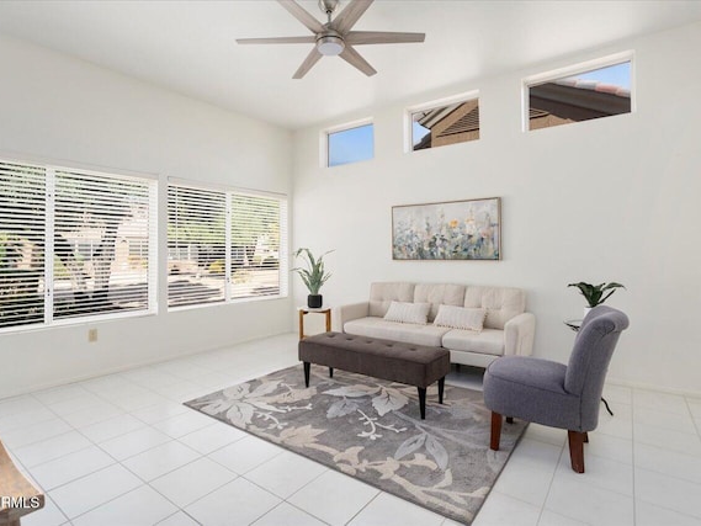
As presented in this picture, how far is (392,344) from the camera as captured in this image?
11.5 feet

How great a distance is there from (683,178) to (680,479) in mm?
2588

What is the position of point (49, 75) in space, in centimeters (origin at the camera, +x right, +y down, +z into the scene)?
(-288, -179, 369)

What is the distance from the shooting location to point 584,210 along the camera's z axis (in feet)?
12.8

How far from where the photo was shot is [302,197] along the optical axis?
6.17 metres

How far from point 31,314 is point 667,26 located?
636 cm

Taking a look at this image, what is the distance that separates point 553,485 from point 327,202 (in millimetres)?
4521

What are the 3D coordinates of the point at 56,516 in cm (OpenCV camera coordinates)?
(-143, 123, 188)

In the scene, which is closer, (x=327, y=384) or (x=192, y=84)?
(x=327, y=384)

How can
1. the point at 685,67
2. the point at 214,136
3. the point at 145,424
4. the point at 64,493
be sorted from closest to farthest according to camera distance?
the point at 64,493 < the point at 145,424 < the point at 685,67 < the point at 214,136

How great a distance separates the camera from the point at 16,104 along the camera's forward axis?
3.50m

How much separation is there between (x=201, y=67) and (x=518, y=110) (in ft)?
11.2

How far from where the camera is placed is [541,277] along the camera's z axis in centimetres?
412

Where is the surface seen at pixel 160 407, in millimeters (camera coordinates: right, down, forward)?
(-1580, 1200, 3223)

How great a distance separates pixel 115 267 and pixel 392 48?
3.70 meters

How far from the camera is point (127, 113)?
14.0 ft

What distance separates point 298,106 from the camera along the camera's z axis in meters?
5.21

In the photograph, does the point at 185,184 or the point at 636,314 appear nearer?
the point at 636,314

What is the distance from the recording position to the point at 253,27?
3.36m

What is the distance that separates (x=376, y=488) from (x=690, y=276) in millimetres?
3315

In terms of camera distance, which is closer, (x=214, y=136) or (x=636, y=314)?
(x=636, y=314)

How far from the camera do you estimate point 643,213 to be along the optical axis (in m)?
3.62

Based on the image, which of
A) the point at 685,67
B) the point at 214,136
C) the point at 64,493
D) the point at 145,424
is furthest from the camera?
the point at 214,136
